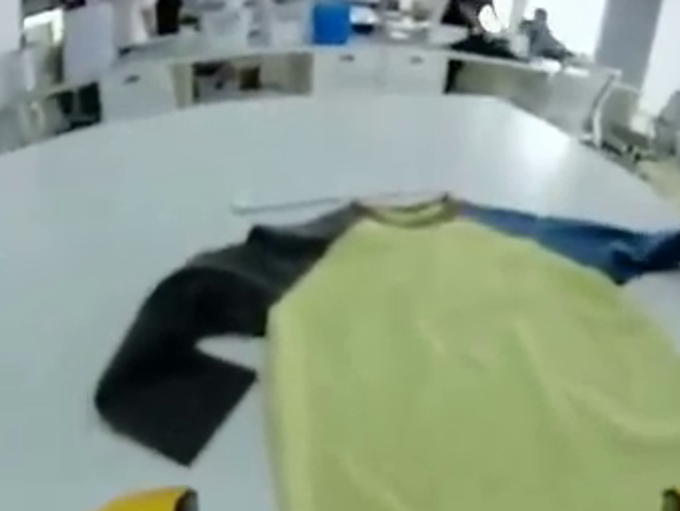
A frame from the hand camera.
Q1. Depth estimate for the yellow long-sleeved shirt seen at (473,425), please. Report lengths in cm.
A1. 24.9

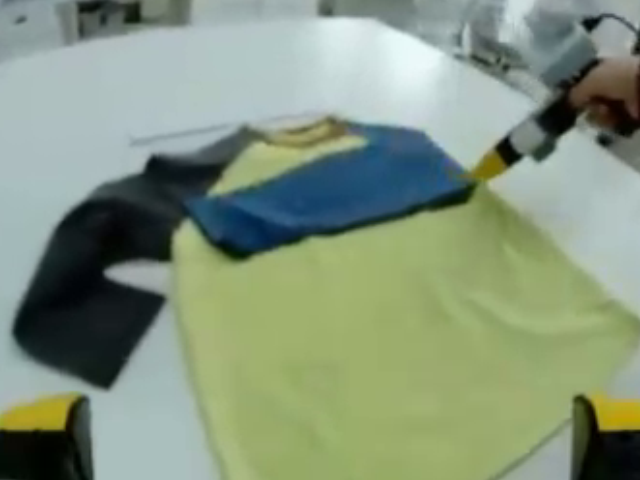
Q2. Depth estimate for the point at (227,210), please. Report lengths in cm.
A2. 35.6

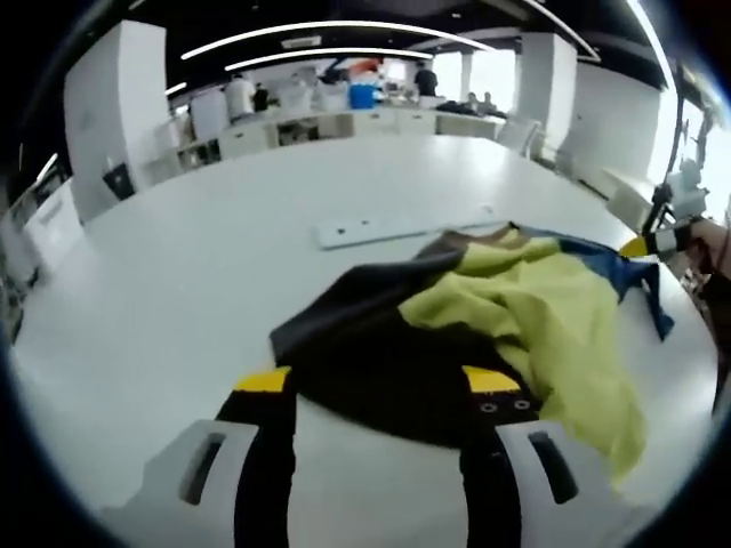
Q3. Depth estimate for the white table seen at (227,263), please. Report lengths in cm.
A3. 24.8

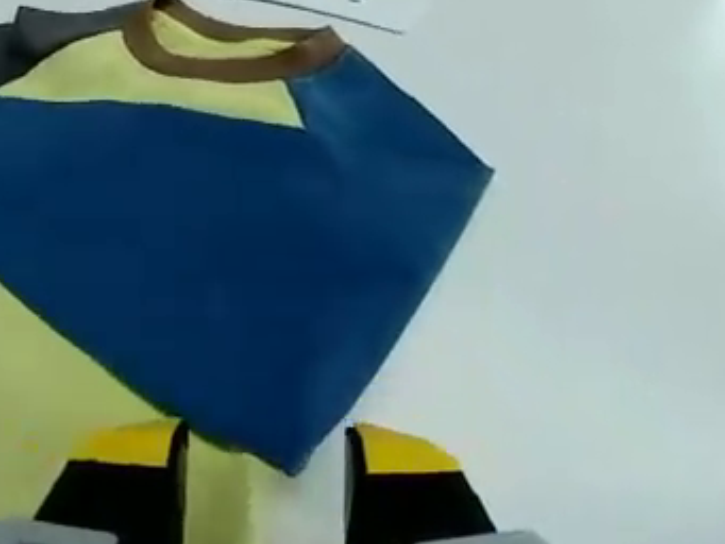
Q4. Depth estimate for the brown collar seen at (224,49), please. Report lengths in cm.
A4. 21.9

